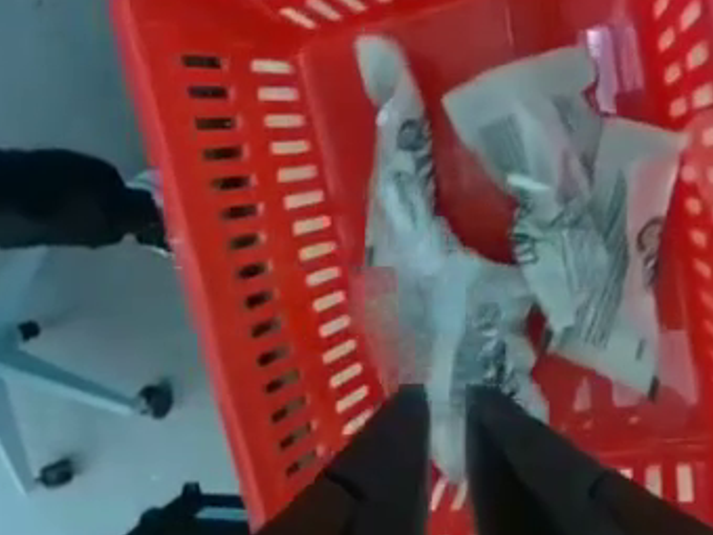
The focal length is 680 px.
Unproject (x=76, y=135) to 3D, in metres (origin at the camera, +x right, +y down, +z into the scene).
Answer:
(-0.475, -0.224, 1.202)

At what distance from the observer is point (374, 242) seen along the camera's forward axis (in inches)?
7.04

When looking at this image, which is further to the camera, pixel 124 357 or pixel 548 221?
pixel 124 357

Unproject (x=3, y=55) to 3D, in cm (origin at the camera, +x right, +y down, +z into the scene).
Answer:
(-61.6, -36.9, 124.3)

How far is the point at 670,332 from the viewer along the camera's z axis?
0.159 metres

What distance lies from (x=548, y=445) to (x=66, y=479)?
1.547 m

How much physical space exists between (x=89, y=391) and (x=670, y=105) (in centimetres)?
128.6

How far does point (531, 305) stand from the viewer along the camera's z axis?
0.528 ft

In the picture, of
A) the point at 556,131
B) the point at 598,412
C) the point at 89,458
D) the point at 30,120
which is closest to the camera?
the point at 556,131

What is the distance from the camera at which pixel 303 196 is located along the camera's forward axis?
181 mm

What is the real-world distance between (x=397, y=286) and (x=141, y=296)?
1.134 metres

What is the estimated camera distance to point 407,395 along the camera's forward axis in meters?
0.101

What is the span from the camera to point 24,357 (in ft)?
4.393

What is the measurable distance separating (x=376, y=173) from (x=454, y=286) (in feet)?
0.112

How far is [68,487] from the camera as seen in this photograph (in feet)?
4.714

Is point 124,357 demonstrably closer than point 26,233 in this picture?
No

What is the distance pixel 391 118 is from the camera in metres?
0.166

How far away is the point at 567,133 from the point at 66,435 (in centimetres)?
145.5

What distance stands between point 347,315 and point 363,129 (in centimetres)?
5.1

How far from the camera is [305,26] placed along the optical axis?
0.174 meters

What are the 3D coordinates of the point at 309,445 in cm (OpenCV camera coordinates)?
(-1.2, 4.5, 17.0)

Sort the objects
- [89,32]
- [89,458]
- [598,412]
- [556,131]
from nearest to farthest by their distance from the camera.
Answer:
[556,131]
[598,412]
[89,32]
[89,458]

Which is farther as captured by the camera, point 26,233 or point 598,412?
point 26,233
